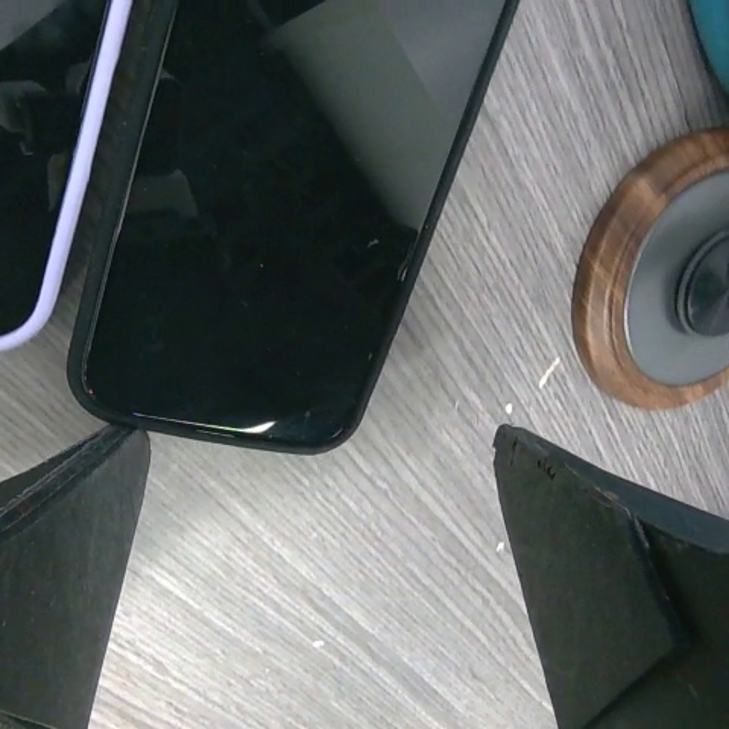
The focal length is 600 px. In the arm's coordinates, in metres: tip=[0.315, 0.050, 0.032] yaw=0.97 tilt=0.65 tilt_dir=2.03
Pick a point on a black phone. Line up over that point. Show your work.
Black phone: at (289, 228)
Where the gripper would land: (309, 427)
Gap right in the picture ≈ -0.005 m
Gap up in the picture ≈ 0.051 m
Picture right, in the arm's axes = (cos(yaw), sin(yaw)) = (cos(0.97), sin(0.97)) = (0.565, 0.825)
Picture up, in the arm's axes = (-sin(yaw), cos(yaw)) = (-0.825, 0.565)
Move = gap right × picture right + gap up × picture up = -0.005 × (0.565, 0.825) + 0.051 × (-0.825, 0.565) = (-0.045, 0.025) m
Goal = tip + move = (0.315, 0.050) + (-0.045, 0.025) = (0.270, 0.075) m
Length of the move = √((-0.045)² + 0.025²) = 0.051 m
Lined up before the move (within 0.02 m)? 0.051 ≥ 0.02, so no
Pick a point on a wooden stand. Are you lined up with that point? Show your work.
Wooden stand: at (637, 290)
Where the gripper would land: (309, 427)
Gap right in the picture ≈ 0.106 m
Gap up in the picture ≈ 0.030 m
Picture right, in the arm's axes = (cos(yaw), sin(yaw)) = (cos(0.97), sin(0.97)) = (0.565, 0.825)
Picture up, in the arm's axes = (-sin(yaw), cos(yaw)) = (-0.825, 0.565)
Move = gap right × picture right + gap up × picture up = 0.106 × (0.565, 0.825) + 0.030 × (-0.825, 0.565) = (0.035, 0.104) m
Goal = tip + move = (0.315, 0.050) + (0.035, 0.104) = (0.350, 0.154) m
Length of the move = √(0.035² + 0.104²) = 0.110 m
Lined up (within 0.02 m)? 0.110 ≥ 0.02, so no
